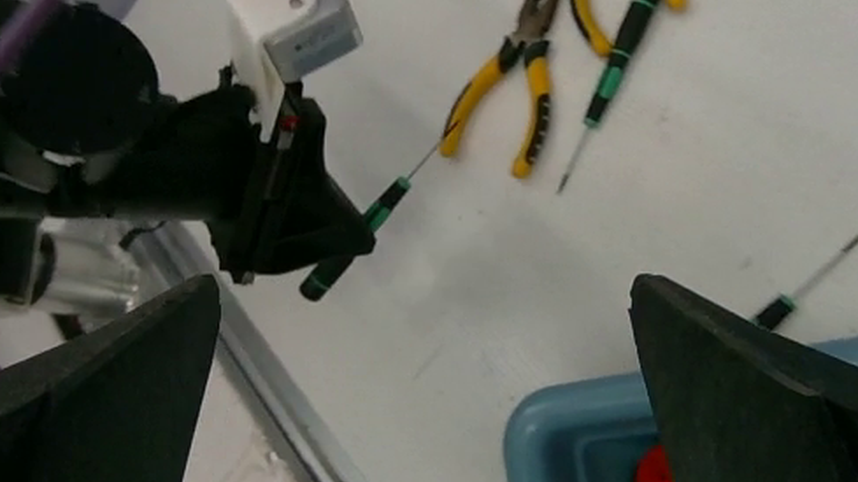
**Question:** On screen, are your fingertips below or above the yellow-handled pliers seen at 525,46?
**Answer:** The fingertips appear below the yellow-handled pliers seen at 525,46 in the camera image.

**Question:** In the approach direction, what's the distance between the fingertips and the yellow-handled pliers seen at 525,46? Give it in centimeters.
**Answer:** The yellow-handled pliers seen at 525,46 is 30.6 centimeters ahead.

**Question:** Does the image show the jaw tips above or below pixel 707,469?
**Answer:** The jaw tips appear above pixel 707,469 in the image.

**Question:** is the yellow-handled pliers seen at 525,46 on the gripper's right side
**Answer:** yes

